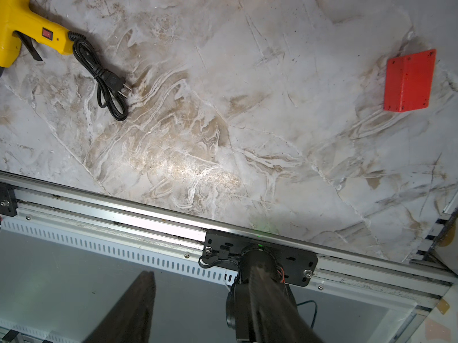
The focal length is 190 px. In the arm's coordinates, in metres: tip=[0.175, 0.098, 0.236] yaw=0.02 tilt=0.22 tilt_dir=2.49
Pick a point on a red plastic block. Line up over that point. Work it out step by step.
Red plastic block: pixel (410, 69)
Going straight down, the gripper lands at: (229, 156)
Error right in the image: about 0.196 m
Error up in the image: about 0.111 m
Image right, in the arm's axes = (cos(yaw), sin(yaw)) = (cos(0.02), sin(0.02)) = (1.000, 0.020)
Image up, in the arm's axes = (-sin(yaw), cos(yaw)) = (-0.020, 1.000)
Move = error right * image right + error up * image up = 0.196 * (1.000, 0.020) + 0.111 * (-0.020, 1.000) = (0.194, 0.115) m
Target = tip + move = (0.175, 0.098) + (0.194, 0.115) = (0.369, 0.213) m
Length of the move = sqrt(0.194^2 + 0.115^2) = 0.226 m
Lined up before moving (within 0.02 m)? 0.226 >= 0.02, so no
